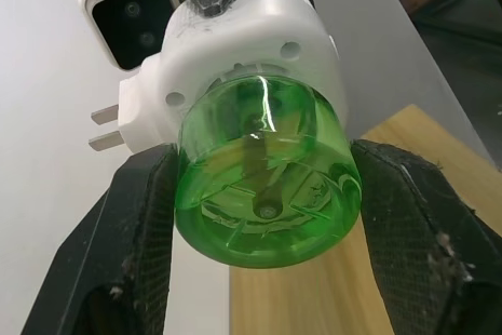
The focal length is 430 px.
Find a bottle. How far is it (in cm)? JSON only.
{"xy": [267, 181], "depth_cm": 9.0}
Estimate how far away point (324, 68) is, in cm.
11.3
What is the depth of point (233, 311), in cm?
44.8
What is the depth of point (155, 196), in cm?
7.7
